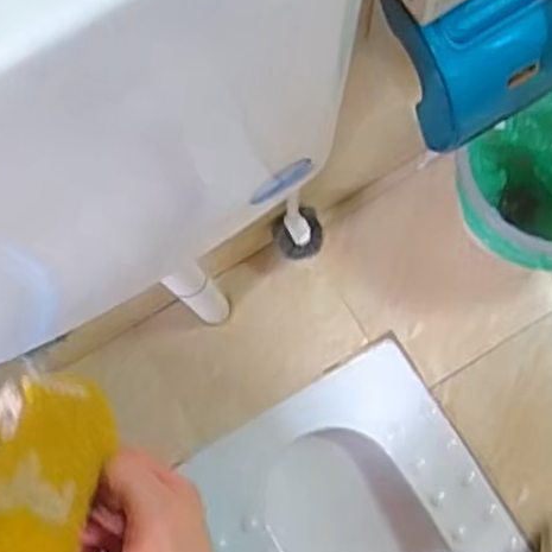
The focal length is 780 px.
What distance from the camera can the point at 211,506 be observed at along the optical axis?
1.16 metres

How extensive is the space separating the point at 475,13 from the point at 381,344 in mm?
653

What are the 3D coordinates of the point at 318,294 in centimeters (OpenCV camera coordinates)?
(6.7, 3.0, 120.9)

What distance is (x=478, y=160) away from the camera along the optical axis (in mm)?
1027

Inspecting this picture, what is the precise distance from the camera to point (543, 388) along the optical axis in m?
1.18

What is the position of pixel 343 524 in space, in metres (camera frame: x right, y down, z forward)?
(0.106, 0.389, 1.194)

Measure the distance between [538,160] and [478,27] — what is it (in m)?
0.55

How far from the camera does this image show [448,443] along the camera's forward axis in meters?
1.16

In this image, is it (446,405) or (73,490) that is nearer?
(73,490)

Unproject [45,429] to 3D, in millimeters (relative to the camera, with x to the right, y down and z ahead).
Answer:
(-109, 73, 371)

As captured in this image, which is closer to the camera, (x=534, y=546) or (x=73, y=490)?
(x=73, y=490)

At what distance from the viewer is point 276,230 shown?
110.5 cm

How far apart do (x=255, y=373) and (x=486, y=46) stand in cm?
68.7

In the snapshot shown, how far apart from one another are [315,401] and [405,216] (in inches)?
12.63

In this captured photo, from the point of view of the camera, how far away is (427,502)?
1.15 metres

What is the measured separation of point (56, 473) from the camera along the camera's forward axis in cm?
35.4

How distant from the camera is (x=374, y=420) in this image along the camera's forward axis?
1.17m

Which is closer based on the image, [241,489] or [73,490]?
[73,490]

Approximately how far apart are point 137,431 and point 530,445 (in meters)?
0.60

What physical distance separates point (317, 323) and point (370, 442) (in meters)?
0.20

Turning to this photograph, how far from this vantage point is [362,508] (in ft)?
3.92
